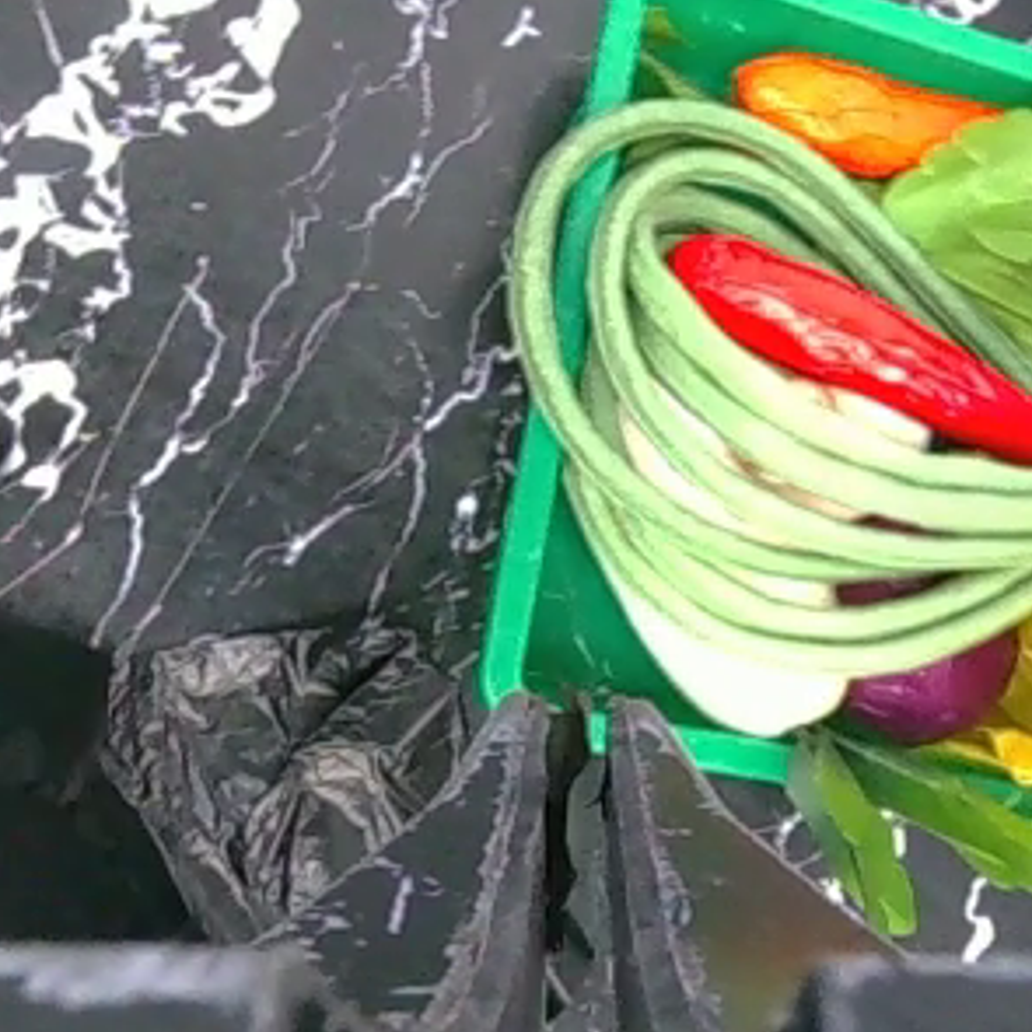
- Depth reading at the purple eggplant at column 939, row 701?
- 0.429m
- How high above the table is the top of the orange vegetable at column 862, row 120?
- 0.055m
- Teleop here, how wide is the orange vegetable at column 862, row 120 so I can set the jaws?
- 0.032m
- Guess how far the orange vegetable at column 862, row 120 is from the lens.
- 0.436m
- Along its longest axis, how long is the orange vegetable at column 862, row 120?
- 0.069m
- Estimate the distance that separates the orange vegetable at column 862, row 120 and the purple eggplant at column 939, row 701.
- 0.186m
